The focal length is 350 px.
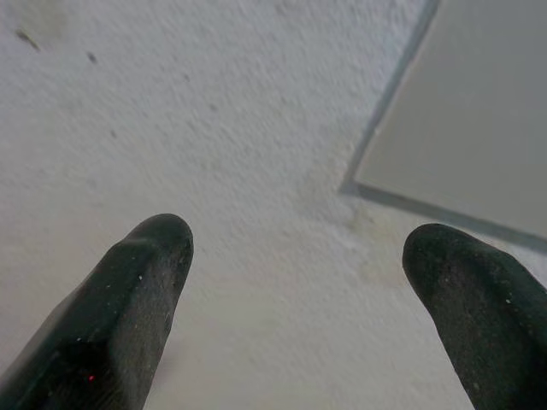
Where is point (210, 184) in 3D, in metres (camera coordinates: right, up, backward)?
(-0.033, 0.008, -0.165)

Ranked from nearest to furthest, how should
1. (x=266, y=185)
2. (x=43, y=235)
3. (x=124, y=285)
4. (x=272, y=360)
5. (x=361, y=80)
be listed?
(x=124, y=285), (x=361, y=80), (x=266, y=185), (x=43, y=235), (x=272, y=360)

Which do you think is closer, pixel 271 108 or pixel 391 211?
pixel 271 108

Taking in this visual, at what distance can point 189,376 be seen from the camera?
24.4 cm

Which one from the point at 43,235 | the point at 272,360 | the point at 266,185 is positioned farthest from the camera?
the point at 272,360

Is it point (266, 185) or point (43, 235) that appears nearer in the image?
point (266, 185)

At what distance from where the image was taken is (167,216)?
9.7 cm

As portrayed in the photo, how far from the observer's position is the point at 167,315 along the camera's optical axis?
8.4 centimetres

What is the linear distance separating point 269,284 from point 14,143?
144mm

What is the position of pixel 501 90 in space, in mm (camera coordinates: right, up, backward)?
(84, 42, -131)

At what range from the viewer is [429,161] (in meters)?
0.148

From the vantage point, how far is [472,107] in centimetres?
13.6

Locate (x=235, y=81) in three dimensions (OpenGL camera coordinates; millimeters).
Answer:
(-18, 49, -140)

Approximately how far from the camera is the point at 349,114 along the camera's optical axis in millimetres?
143

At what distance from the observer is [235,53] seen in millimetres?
134

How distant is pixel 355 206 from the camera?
0.165 m

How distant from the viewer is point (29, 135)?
0.516 ft

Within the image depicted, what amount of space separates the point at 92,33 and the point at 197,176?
7.0 cm

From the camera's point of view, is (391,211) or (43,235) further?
(43,235)

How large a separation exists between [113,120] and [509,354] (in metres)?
0.159

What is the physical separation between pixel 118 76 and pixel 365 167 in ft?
0.365

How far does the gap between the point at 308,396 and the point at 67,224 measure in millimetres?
195

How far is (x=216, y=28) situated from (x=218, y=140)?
0.045m
